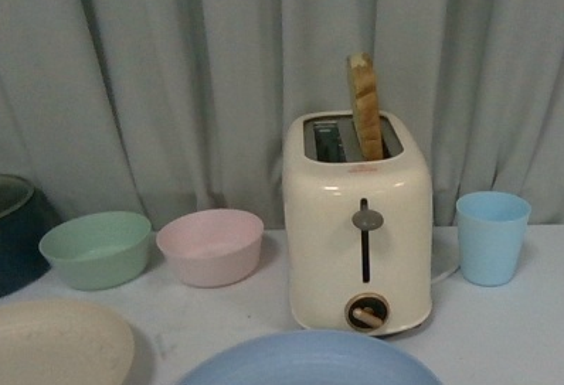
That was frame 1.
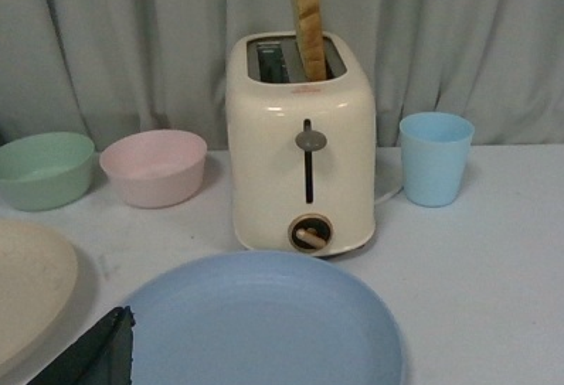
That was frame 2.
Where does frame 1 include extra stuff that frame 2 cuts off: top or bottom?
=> top
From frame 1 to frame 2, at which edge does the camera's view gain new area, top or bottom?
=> bottom
